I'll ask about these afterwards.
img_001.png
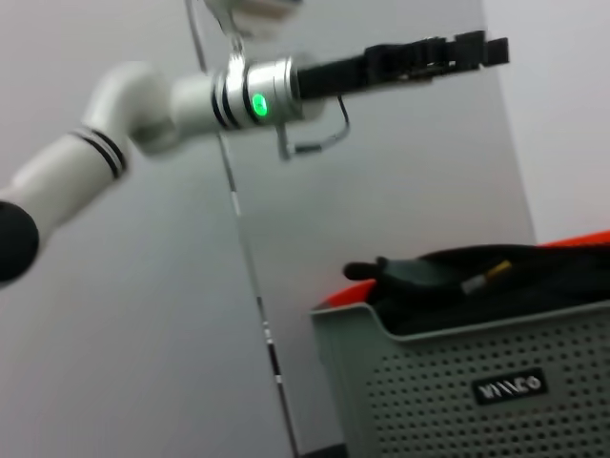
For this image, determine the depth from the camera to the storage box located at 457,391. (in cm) 48.5 cm.
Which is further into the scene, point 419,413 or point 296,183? Point 296,183.
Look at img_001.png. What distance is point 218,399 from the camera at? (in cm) 71.0 cm.
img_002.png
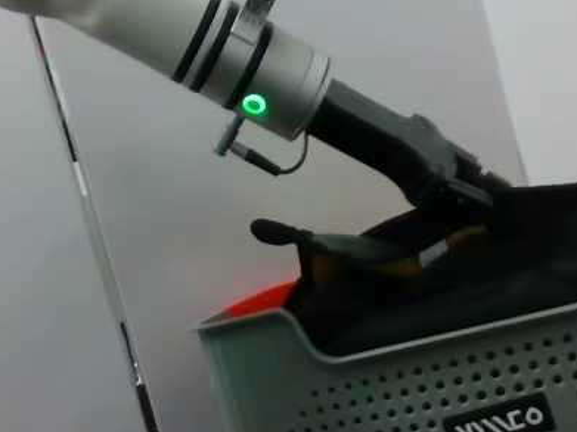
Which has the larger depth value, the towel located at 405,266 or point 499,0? Point 499,0.
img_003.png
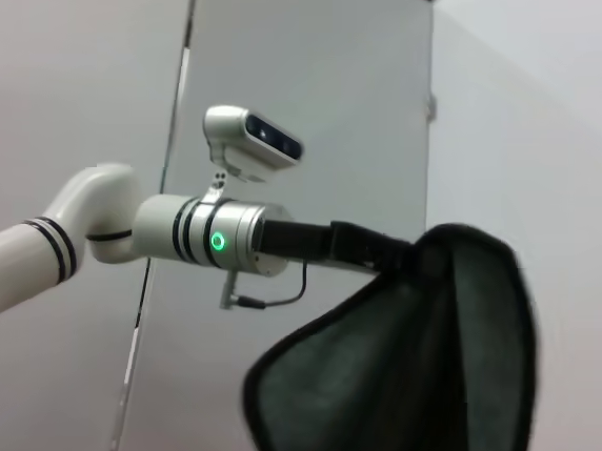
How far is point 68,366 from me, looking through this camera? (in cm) 70.1 cm.
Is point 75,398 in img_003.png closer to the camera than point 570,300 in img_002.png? No.
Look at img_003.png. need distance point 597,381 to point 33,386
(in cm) 59.1 cm.
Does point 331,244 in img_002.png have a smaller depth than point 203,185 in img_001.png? Yes.
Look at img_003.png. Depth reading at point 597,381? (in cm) 66.9 cm.
